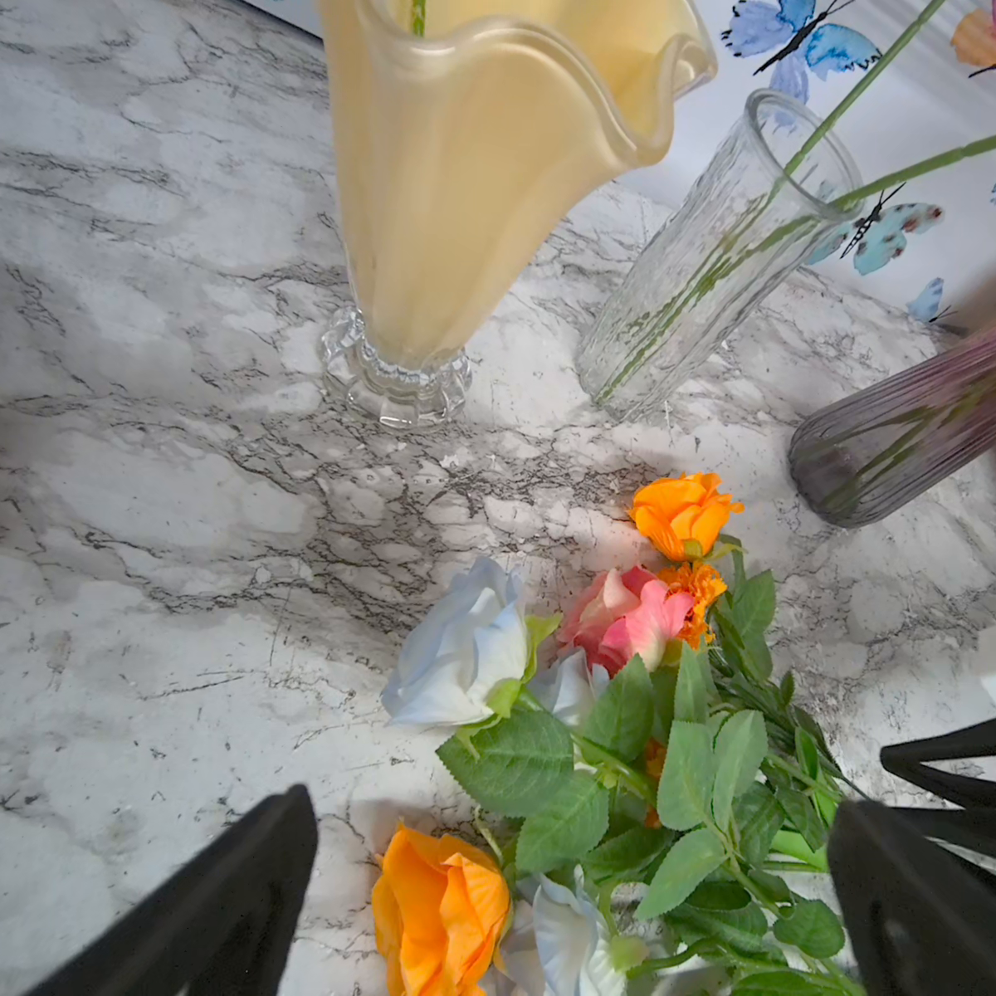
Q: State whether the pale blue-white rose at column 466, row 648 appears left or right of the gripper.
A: Left
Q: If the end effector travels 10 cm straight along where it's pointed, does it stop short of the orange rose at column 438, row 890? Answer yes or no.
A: No
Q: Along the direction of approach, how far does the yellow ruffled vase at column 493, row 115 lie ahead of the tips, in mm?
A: Approximately 133 mm
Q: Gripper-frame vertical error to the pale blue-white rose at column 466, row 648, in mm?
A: Down by 52 mm
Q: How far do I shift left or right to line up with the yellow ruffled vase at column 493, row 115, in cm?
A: Left by 2.3 cm
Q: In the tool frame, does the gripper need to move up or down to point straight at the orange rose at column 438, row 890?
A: Down
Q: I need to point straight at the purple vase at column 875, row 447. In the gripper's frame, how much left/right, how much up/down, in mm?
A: Right by 228 mm, down by 63 mm
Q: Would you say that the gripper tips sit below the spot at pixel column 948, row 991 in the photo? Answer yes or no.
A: No
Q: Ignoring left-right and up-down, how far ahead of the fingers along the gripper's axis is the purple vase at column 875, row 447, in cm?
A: Approximately 32.9 cm
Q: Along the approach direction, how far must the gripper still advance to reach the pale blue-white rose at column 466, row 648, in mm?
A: Approximately 104 mm
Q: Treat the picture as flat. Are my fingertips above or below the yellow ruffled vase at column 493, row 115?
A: Below
